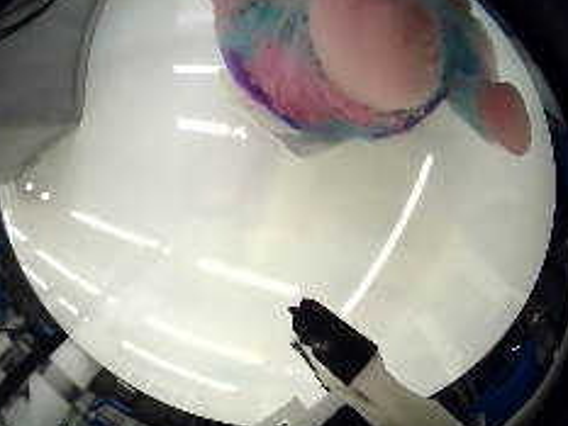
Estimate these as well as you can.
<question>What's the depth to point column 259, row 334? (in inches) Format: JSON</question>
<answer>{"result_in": 4.6}</answer>
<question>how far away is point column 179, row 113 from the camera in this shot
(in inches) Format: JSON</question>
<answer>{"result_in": 3.4}</answer>
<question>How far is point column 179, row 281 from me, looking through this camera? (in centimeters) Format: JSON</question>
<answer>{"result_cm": 10.6}</answer>
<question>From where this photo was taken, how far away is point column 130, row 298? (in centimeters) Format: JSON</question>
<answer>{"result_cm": 11.0}</answer>
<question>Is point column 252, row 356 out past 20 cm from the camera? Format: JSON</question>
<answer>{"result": false}</answer>
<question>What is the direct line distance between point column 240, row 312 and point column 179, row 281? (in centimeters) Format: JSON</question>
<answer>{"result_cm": 4.8}</answer>
